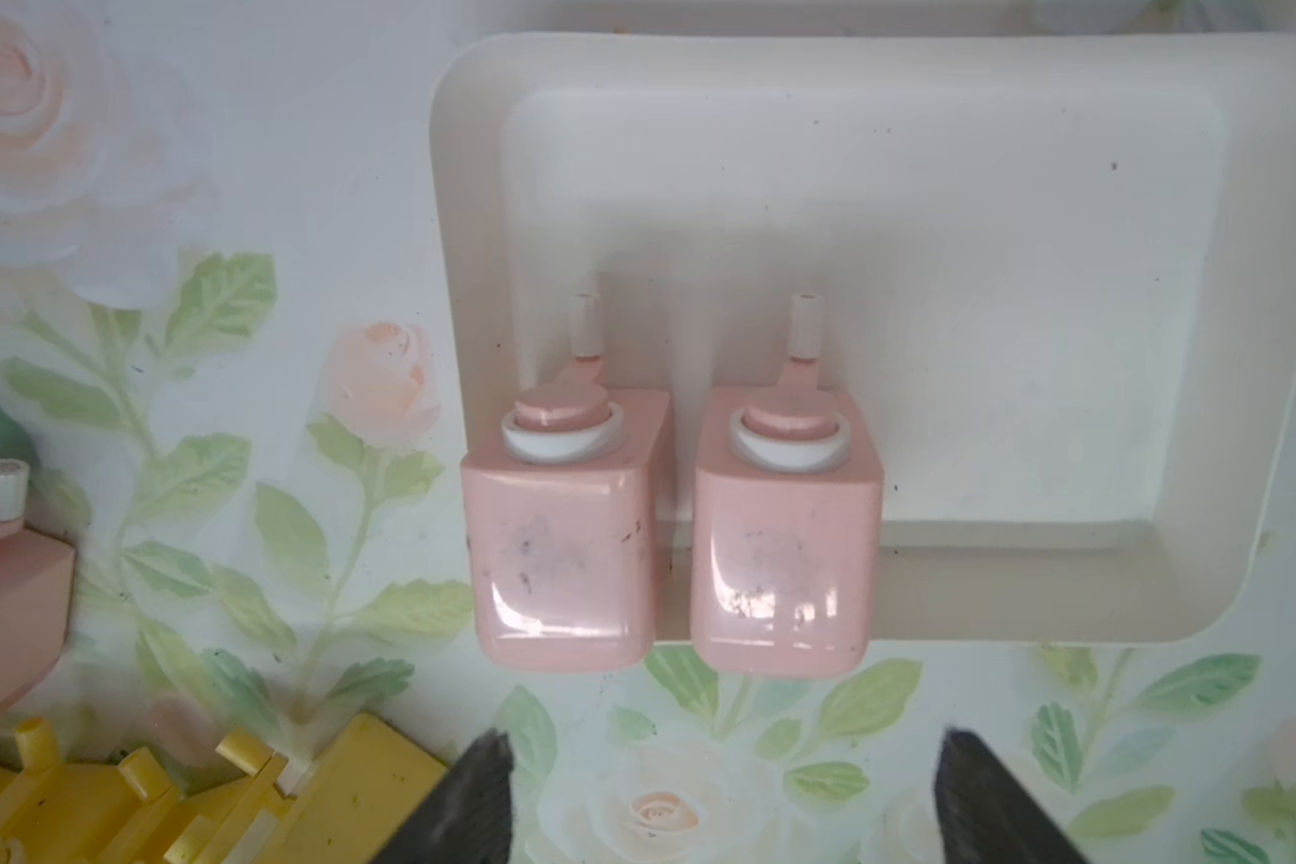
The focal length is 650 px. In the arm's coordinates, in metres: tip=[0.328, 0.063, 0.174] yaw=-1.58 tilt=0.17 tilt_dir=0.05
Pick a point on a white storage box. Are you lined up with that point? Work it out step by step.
White storage box: at (968, 81)
Going straight down, the gripper lands at: (732, 486)
Gap right in the picture ≈ 0.078 m
Gap up in the picture ≈ 0.104 m
Picture right, in the arm's axes = (cos(yaw), sin(yaw)) = (cos(-1.58), sin(-1.58)) = (-0.009, -1.000)
Picture up, in the arm's axes = (-sin(yaw), cos(yaw)) = (1.000, -0.009)
Move = gap right × picture right + gap up × picture up = 0.078 × (-0.009, -1.000) + 0.104 × (1.000, -0.009) = (0.103, -0.079) m
New position = tip + move = (0.328, 0.063) + (0.103, -0.079) = (0.431, -0.016) m
Length of the move = √(0.103² + (-0.079)²) = 0.130 m
Lined up (within 0.02 m)? 0.130 ≥ 0.02, so no
